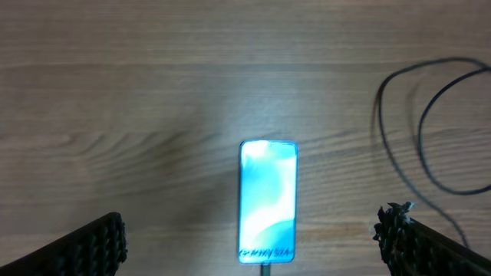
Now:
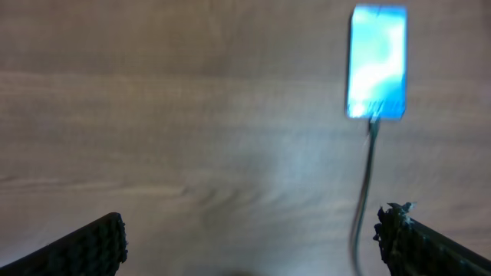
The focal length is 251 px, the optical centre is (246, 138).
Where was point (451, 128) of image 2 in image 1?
[337, 264]
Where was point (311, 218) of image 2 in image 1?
out of view
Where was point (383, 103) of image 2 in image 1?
[272, 251]
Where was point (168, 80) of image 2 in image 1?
[24, 240]
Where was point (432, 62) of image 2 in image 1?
[322, 197]
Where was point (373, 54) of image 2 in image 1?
[263, 197]
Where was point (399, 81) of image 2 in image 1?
[289, 227]
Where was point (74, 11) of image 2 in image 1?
out of view
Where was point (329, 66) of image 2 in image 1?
[219, 209]
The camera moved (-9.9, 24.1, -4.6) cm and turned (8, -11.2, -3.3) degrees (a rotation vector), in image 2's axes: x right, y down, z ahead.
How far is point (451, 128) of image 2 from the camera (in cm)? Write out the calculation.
Match in image 1: (337, 264)
Lens distortion: small
Without the rotation = (337, 264) rotated by (-8, 11.2, 3.3) degrees = (399, 336)
Shift in y = 336 - 128 = 208 px
Pixels from centre = 336 - 138 = 198 px
Depth = (focal length * move down - pixels from centre * move ahead) / shift = (251 * 24.1 - 198 * (-4.6)) / 208 = (6049.1 - (-910.8)) / 208 = 6959.9 / 208 = 33.5 cm
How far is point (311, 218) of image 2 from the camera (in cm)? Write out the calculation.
Match in image 1: out of view, so can't triangulate
Depth by eye ≈ 32.8 cm
